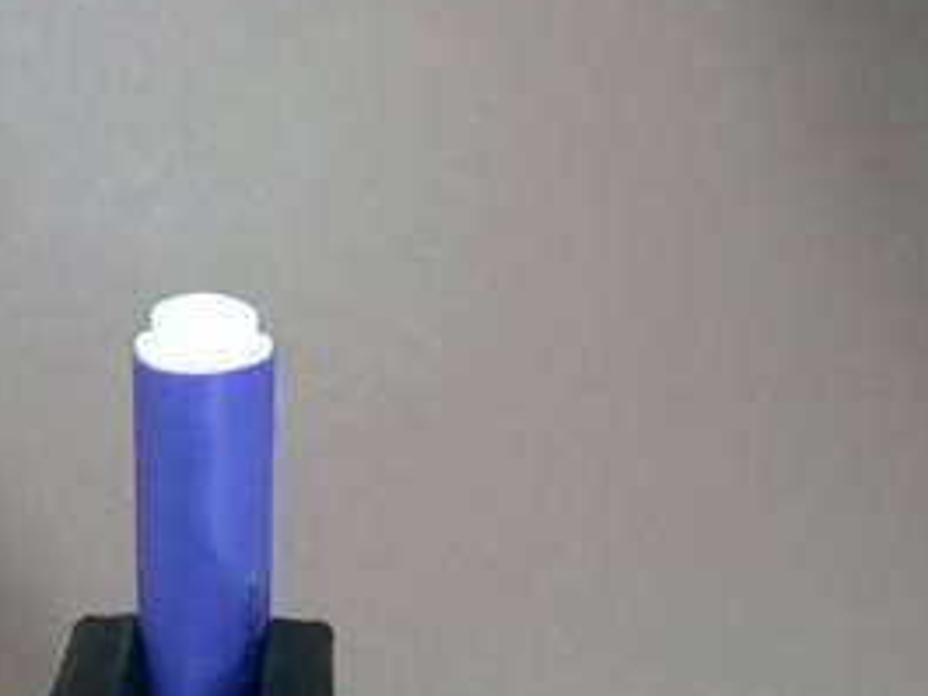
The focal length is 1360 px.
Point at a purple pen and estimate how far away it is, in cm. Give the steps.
Pixel: (197, 354)
Opposite edges: (145, 655), (260, 655)
Size in pixels = 260 − 145 = 115 px
Physical size ≈ 1.3 cm
Depth = focal length × physical size / size in pixels = 1360 × 1.3 / 115 = 15.4 cm
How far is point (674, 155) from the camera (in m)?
0.411
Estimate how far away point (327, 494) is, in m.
0.382
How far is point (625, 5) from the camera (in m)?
0.410
